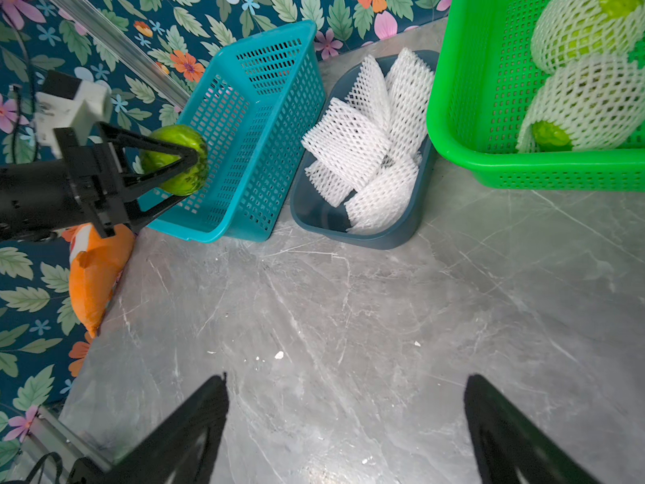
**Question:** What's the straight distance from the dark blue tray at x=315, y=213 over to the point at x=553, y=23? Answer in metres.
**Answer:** 0.318 metres

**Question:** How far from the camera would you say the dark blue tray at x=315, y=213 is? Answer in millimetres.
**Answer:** 379 millimetres

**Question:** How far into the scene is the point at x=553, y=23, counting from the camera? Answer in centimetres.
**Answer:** 25.2 centimetres

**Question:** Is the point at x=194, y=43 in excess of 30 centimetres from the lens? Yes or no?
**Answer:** yes

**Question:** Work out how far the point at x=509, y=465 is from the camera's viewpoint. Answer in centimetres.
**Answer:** 7.0 centimetres

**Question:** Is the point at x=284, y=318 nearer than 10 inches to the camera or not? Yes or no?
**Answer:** no

